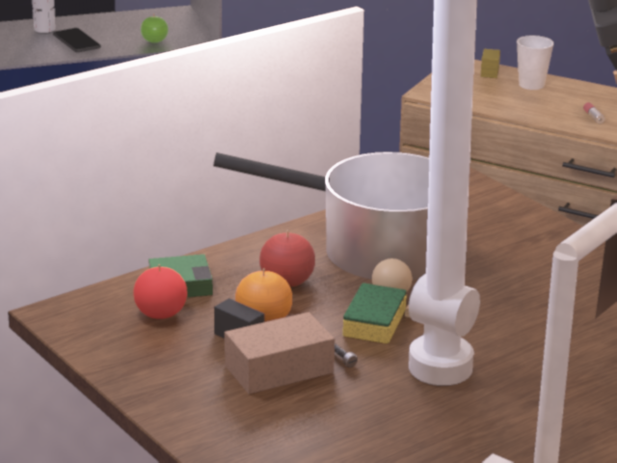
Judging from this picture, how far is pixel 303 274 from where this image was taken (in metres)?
2.330

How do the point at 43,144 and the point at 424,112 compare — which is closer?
the point at 43,144

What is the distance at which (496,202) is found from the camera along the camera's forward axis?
2.617 m

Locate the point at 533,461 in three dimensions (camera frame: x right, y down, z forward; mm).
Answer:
(272, 278, 1987)

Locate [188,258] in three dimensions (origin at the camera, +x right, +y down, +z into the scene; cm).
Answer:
(-17.4, 4.0, 237.5)

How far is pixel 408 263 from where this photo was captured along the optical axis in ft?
7.775

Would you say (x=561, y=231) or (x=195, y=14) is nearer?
(x=561, y=231)

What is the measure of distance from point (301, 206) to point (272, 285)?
75.1 centimetres

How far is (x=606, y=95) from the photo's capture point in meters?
3.622

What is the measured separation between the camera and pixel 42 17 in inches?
161.74

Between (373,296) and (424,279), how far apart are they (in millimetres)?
170

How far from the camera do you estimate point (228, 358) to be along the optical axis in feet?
7.054

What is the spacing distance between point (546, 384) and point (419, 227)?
534mm

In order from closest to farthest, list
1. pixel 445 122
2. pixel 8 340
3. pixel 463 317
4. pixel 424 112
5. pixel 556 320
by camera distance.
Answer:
pixel 556 320
pixel 445 122
pixel 463 317
pixel 8 340
pixel 424 112

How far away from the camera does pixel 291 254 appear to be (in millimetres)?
2318

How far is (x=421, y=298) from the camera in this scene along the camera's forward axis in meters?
2.104

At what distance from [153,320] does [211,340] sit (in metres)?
0.098

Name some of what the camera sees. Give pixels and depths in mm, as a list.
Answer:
- sponge [374,313]: 2234 mm
- pot [358,225]: 2355 mm
